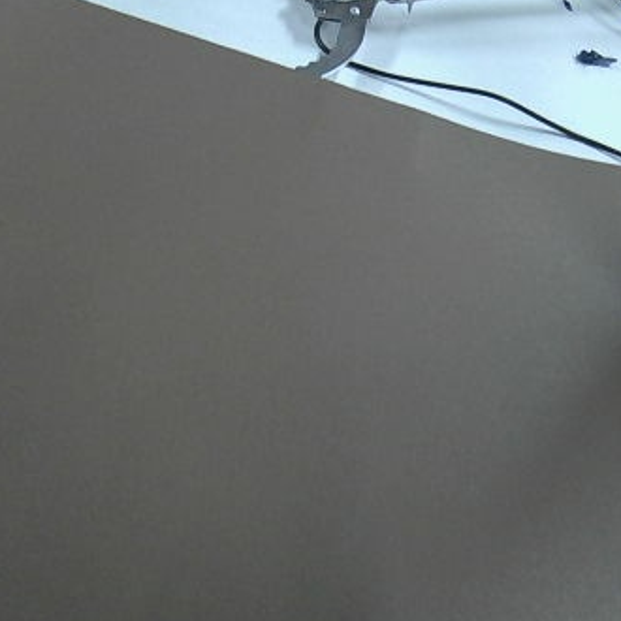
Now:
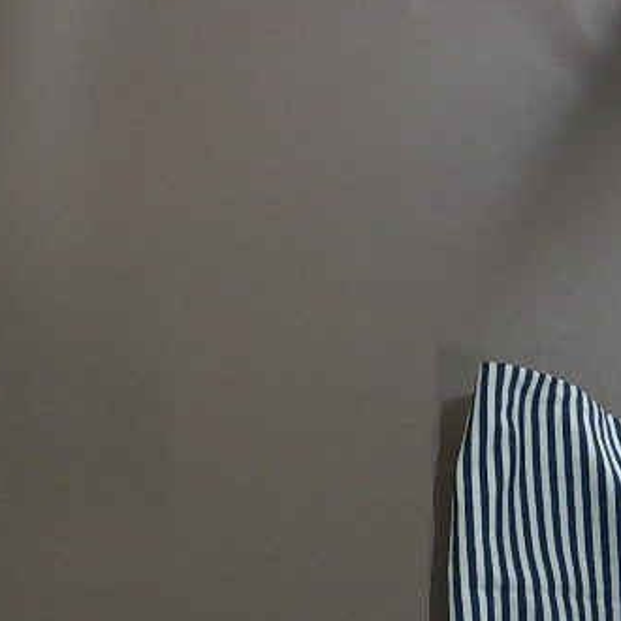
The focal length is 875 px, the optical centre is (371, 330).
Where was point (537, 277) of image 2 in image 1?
[517, 589]
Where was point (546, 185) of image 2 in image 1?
[559, 441]
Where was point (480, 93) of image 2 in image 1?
[484, 292]
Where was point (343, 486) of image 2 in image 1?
out of view
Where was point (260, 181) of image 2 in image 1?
[107, 346]
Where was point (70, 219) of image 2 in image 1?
out of view
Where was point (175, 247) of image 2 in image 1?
out of view
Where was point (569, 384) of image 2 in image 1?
out of view
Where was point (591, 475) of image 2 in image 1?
out of view
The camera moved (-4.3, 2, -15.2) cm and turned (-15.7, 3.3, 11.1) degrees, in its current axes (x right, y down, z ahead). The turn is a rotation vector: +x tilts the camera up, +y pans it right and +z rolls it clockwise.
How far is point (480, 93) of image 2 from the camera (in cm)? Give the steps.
Match in image 1: (484, 292)
Lens distortion: small
Corrected for the turn = (484, 292) rotated by (15.7, -3.3, -11.1) degrees = (404, 27)
Shift in x = 404 − 480 = -76 px
Pixels from centre = 404 − 371 = 33 px
Depth = (focal length × move right − pixels from centre × move ahead) / shift = (875 × (-4.3) − 33 × (-15.2)) / (-76) = (-3762.5 − (-501.6)) / (-76) = -3260.9 / (-76) = 42.9 cm
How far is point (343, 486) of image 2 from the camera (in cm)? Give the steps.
Match in image 1: out of view, so can't triangulate
Depth ≈ 34.3 cm
